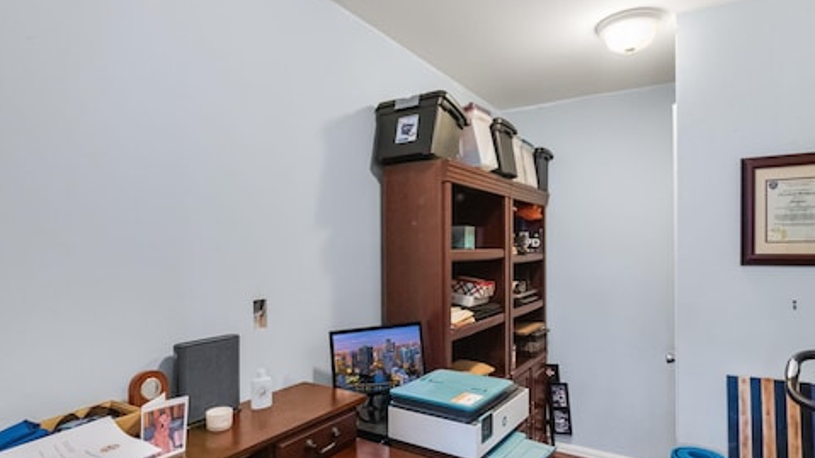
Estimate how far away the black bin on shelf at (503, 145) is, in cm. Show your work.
Endpoints: (503, 119), (503, 177)
True span ≈ 33.2 cm
Span in the image = 177 − 119 = 58 px
Focal length ≈ 450 px
Depth = focal length × true span ÷ span in the image = 450 × 33.2 ÷ 58 = 257.6 cm
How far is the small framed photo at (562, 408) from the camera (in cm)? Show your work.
Endpoints: (559, 382), (563, 436)
True span ≈ 40.2 cm
Span in the image = √((563 − 559)² + (436 − 382)²) = 54 px
Depth = focal length × true span ÷ span in the image = 450 × 40.2 ÷ 54 = 335.0 cm
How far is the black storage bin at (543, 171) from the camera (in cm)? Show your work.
Endpoints: (543, 147), (543, 191)
True span ≈ 31.7 cm
Span in the image = 191 − 147 = 44 px
Depth = focal length × true span ÷ span in the image = 450 × 31.7 ÷ 44 = 324.2 cm
